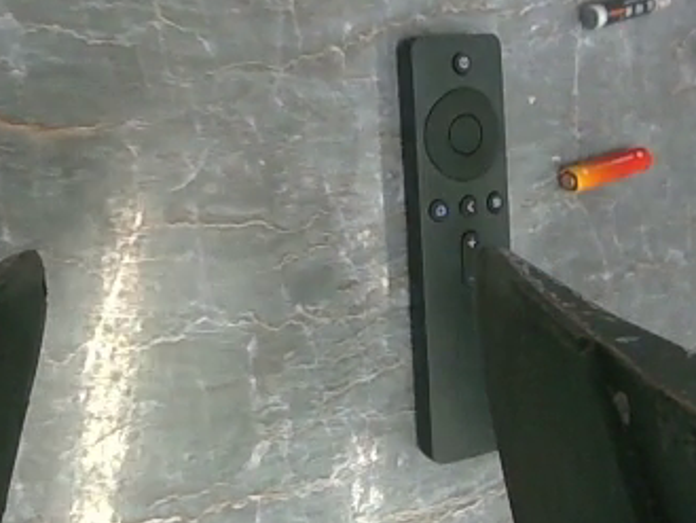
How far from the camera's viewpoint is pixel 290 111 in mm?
266

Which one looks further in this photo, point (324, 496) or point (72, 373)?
point (324, 496)

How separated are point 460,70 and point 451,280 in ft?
0.237

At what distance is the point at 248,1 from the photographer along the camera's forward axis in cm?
25.3

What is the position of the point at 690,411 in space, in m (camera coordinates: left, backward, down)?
(-0.032, -0.082, 0.014)

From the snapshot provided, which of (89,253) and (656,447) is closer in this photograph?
(656,447)

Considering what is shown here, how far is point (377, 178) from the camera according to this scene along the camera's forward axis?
28.8 cm

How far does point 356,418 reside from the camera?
29.7cm

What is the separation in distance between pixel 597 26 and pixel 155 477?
0.231m

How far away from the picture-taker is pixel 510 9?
0.309 m

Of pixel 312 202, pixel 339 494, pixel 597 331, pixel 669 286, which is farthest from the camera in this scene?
pixel 669 286

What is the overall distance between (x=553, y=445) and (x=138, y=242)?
0.534 ft

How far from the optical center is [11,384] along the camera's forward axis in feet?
0.424

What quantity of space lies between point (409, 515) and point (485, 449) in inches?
1.44

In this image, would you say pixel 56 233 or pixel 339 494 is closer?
pixel 56 233

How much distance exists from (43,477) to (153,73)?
12.3 cm

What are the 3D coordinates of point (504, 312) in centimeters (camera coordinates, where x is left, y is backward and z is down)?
(-2.4, -13.3, 0.8)

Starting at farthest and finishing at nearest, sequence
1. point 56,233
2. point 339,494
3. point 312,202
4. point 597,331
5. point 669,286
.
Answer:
point 669,286
point 339,494
point 312,202
point 56,233
point 597,331

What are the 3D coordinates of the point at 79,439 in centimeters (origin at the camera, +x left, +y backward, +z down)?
(8.0, -24.6, 5.2)

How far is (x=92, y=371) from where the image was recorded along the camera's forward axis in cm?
24.4

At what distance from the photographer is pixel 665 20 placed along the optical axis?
0.354m

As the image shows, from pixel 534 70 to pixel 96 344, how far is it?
190 millimetres

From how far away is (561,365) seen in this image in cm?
10.8
